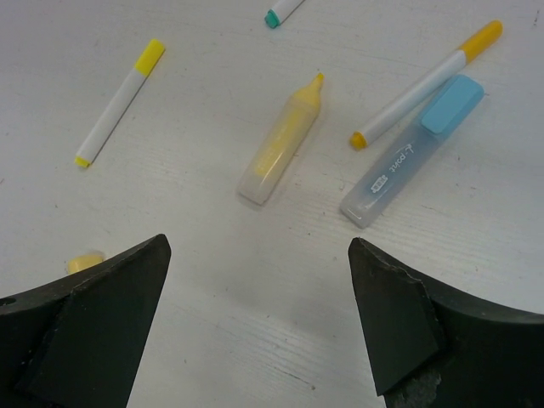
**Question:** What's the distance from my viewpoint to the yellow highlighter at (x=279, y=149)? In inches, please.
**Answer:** 9.1 in.

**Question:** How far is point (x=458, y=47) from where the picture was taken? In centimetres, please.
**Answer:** 22.6 cm.

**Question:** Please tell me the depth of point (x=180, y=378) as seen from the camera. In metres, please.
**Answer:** 0.231 m.

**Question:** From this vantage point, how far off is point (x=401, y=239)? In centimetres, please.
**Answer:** 21.5 cm.

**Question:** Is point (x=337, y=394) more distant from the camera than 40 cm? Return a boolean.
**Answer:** False

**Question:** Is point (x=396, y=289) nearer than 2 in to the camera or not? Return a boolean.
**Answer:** False

